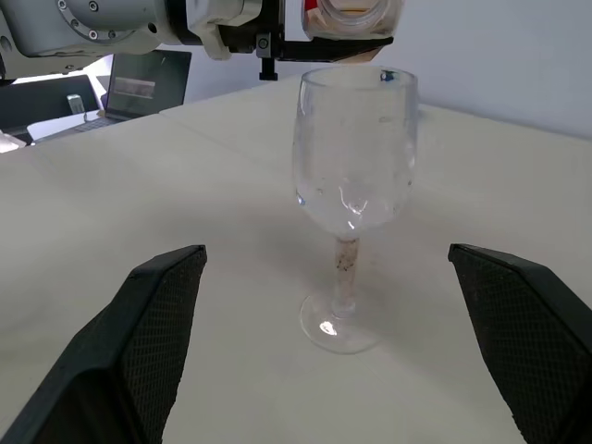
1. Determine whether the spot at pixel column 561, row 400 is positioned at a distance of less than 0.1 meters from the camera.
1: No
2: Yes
2
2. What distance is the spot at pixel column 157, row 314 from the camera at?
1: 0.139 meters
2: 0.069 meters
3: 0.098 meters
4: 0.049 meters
2
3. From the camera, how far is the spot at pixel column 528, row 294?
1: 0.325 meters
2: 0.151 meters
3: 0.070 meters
3
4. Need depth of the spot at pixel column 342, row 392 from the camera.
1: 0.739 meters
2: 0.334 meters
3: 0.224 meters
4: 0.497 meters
3
